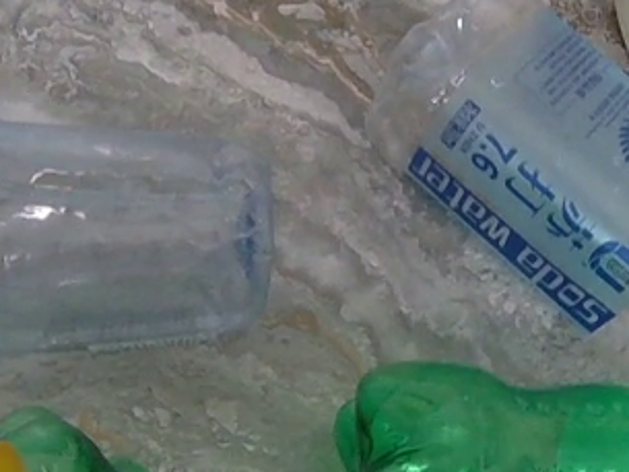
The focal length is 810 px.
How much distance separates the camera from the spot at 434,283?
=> 0.251 metres
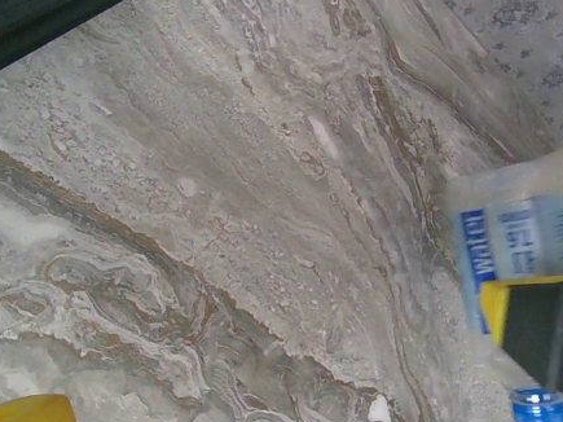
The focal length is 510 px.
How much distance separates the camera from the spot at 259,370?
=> 0.260 metres
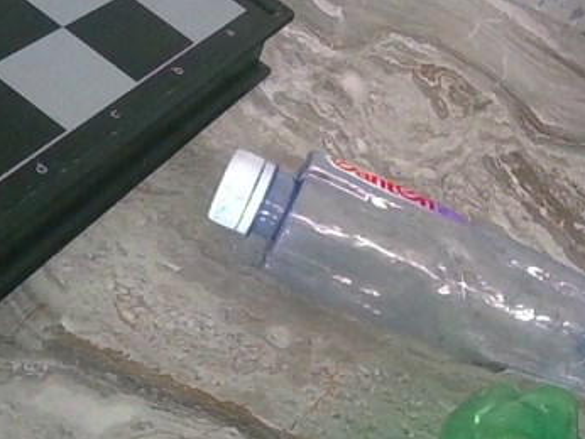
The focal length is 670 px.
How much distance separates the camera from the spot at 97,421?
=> 0.231 metres
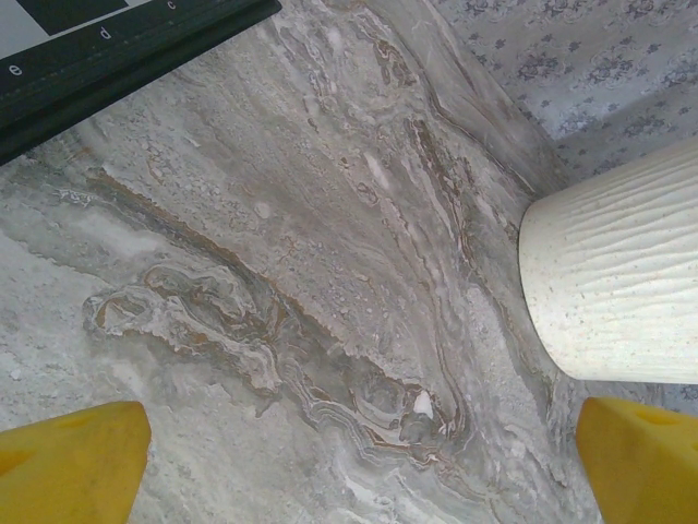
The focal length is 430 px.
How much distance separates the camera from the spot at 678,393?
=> 0.744 metres
